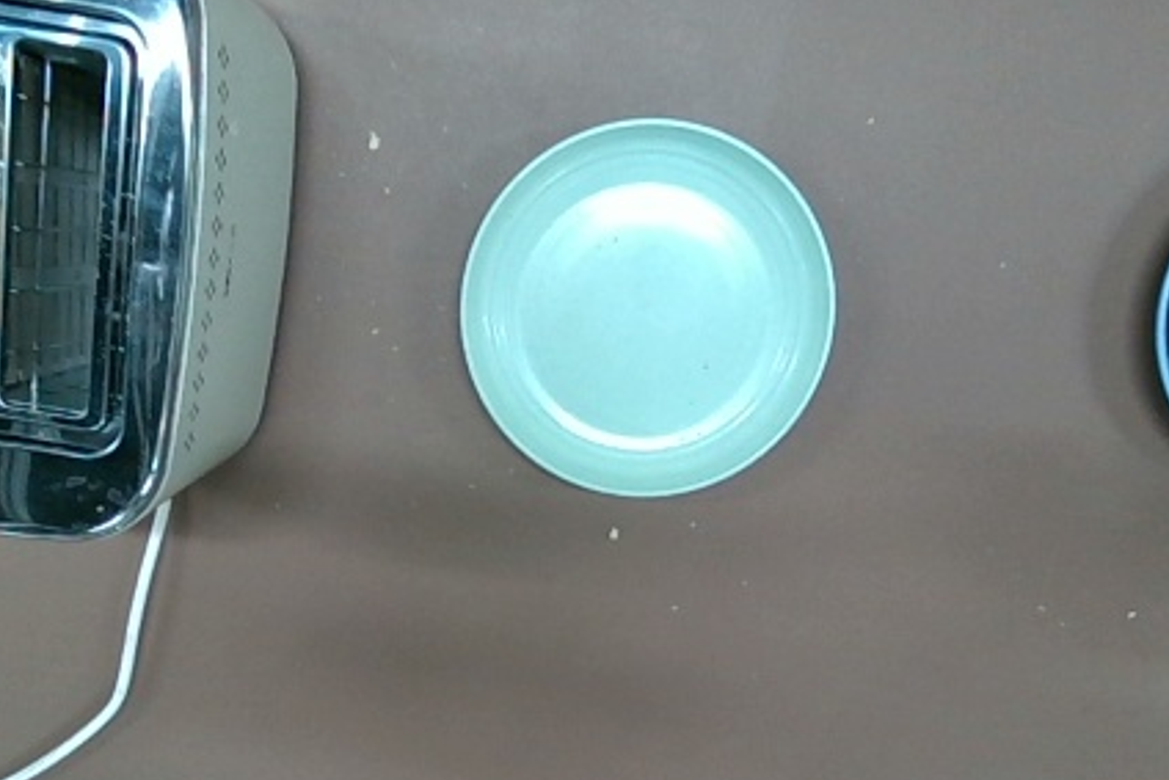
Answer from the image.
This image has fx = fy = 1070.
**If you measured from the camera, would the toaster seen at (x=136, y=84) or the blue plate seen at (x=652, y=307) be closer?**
That would be the toaster.

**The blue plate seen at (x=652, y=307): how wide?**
The blue plate seen at (x=652, y=307): about 19.9 cm.

